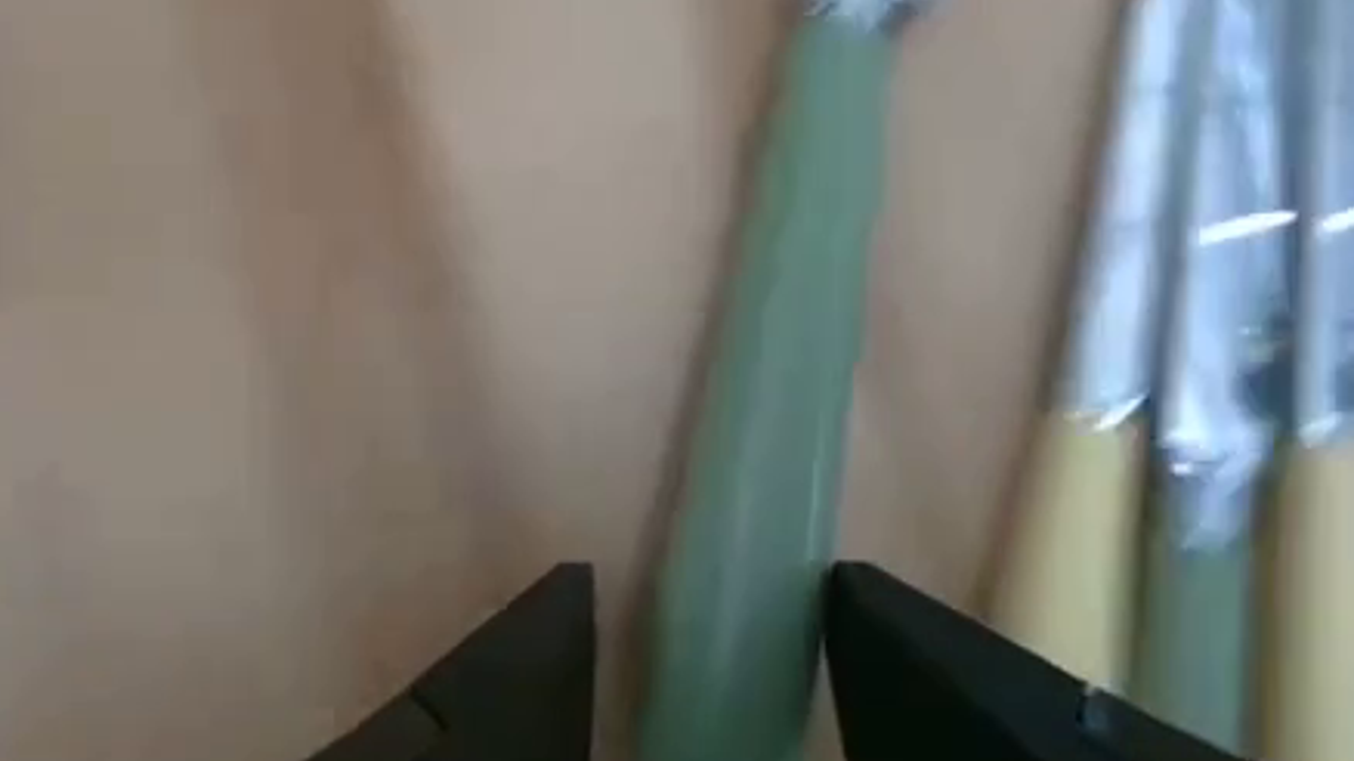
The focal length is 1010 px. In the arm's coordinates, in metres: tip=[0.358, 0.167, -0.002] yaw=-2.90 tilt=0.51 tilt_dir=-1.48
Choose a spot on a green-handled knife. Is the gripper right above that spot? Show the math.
Green-handled knife: at (768, 487)
Where the gripper would land: (705, 599)
Offset right in the picture ≈ 0.007 m
Offset up in the picture ≈ 0.013 m
Picture right, in the arm's axes = (cos(yaw), sin(yaw)) = (cos(-2.90), sin(-2.90)) = (-0.971, -0.239)
Picture up, in the arm's axes = (-sin(yaw), cos(yaw)) = (0.239, -0.971)
Move = offset right × picture right + offset up × picture up = 0.007 × (-0.971, -0.239) + 0.013 × (0.239, -0.971) = (-0.004, -0.014) m
Goal = tip + move = (0.358, 0.167) + (-0.004, -0.014) = (0.354, 0.153) m
Distance to move = √((-0.004)² + (-0.014)²) = 0.015 m
Lined up (within 0.02 m)? 0.015 < 0.02, so yes
